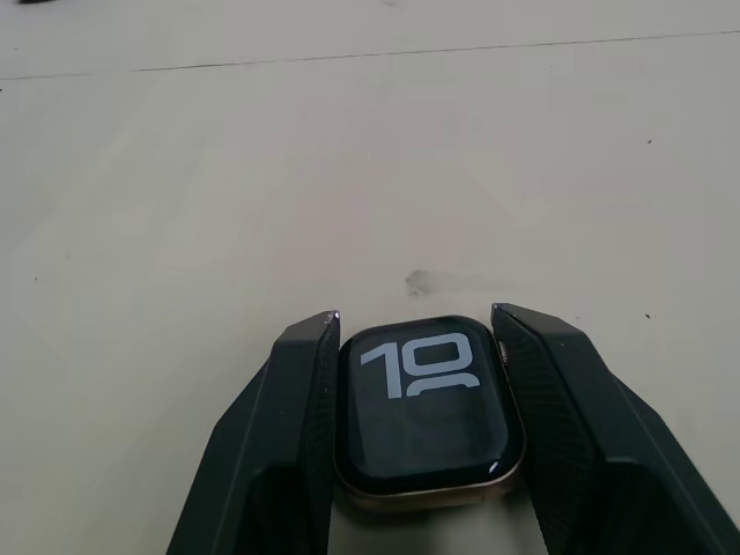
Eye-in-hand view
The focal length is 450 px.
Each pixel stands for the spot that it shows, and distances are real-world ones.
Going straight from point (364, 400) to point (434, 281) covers 39 mm.
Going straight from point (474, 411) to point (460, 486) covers 13 mm.
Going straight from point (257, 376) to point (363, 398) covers 24 mm.
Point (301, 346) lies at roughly 81 mm from the camera.
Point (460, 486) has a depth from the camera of 77 mm.
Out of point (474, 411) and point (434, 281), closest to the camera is point (474, 411).
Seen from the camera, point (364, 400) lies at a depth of 89 mm.
